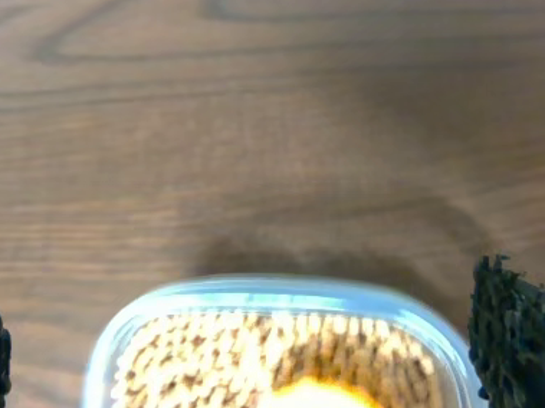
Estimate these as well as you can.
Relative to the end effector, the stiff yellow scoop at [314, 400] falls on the right.
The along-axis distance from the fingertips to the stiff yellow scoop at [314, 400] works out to 6 cm.
